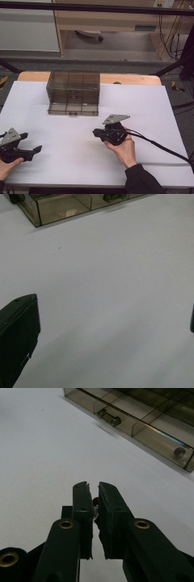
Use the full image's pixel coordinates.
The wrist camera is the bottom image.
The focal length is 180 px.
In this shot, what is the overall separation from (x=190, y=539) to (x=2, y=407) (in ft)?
1.096

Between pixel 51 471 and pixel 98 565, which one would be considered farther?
pixel 51 471

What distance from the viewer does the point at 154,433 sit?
19.2cm

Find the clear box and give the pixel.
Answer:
(166, 421)

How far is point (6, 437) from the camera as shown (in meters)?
0.246

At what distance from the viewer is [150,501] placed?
7.00 inches

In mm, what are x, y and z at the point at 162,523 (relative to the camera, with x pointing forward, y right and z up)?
(165, 58, -34)

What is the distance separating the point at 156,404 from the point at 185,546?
0.624 feet

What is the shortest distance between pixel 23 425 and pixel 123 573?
24.1cm

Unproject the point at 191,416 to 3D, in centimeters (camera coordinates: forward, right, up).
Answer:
(22.7, 11.4, 8.4)

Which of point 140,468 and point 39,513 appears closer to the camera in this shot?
point 39,513

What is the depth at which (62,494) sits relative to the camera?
187 millimetres

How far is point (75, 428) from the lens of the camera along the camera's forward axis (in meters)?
0.247

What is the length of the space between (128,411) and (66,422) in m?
0.091

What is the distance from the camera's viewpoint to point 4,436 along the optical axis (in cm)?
24.9

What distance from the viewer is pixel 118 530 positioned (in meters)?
0.073

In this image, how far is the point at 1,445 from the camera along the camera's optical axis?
0.237m

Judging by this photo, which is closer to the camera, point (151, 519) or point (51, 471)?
point (151, 519)
